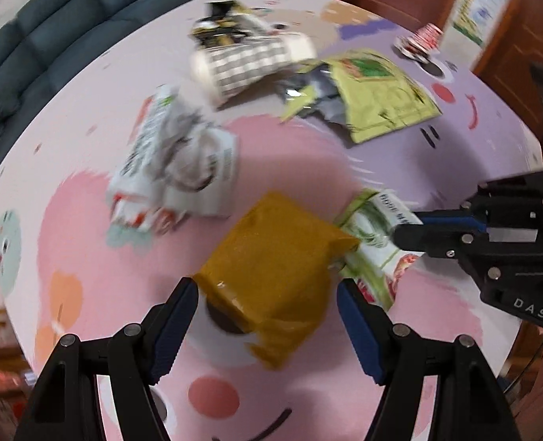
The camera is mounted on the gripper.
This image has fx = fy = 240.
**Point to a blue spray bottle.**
blue spray bottle not found

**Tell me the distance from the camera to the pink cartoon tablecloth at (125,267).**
17.6 centimeters

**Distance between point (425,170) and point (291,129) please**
13.6 centimeters

